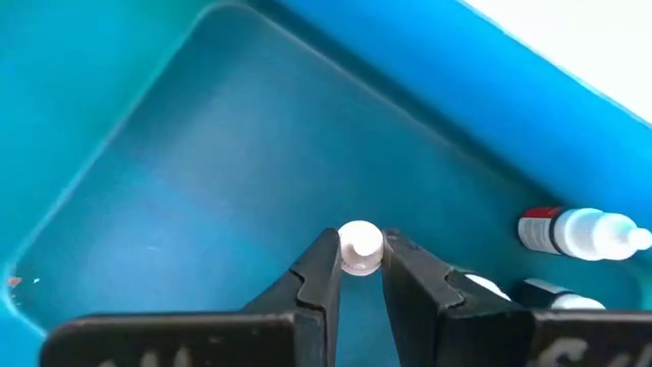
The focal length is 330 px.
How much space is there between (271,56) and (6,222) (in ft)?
0.414

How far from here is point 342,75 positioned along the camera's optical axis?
0.148 meters

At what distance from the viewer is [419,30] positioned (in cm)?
10.2

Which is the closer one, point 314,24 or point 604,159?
point 604,159

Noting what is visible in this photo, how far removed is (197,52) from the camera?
148 mm

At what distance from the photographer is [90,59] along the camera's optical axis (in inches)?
4.74

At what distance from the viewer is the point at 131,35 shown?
5.08 inches

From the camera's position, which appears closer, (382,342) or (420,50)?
(420,50)

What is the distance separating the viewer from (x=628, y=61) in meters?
0.147

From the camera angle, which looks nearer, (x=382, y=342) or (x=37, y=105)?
(x=37, y=105)

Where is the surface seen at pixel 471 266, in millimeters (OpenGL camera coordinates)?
(60, -35, -141)

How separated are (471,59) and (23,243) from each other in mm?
190

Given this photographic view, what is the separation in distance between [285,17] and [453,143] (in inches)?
3.63

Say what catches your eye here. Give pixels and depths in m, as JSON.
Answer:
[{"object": "tray floor", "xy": [234, 173], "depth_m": 0.145}]

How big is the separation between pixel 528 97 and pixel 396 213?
0.219 feet

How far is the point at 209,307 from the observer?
0.141 m

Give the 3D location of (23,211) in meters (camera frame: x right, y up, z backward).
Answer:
(-0.125, -0.011, -0.133)

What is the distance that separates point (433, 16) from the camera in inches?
3.70
